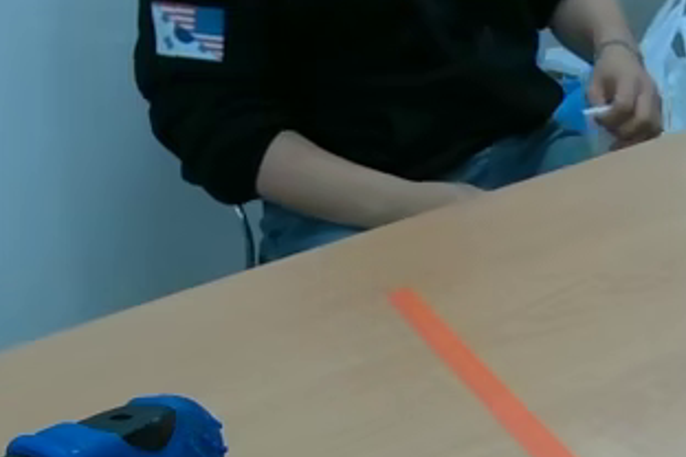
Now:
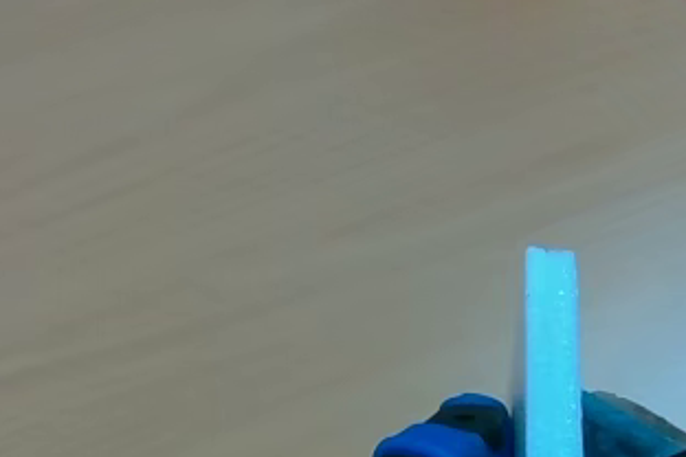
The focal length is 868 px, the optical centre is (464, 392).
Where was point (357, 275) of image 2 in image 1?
out of view
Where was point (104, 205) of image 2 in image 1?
out of view
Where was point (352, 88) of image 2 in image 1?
[254, 442]
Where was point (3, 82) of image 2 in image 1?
hidden
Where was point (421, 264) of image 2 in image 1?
out of view
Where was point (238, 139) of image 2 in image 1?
out of view
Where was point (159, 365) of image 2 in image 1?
out of view
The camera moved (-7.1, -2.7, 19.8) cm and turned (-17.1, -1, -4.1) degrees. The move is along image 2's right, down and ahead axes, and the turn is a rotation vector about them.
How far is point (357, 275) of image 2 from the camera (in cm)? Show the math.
Match in image 1: out of view, so can't triangulate
Estimated depth ≈ 23.7 cm
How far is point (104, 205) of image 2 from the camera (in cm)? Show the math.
Match in image 1: out of view, so can't triangulate
Estimated depth ≈ 25.6 cm
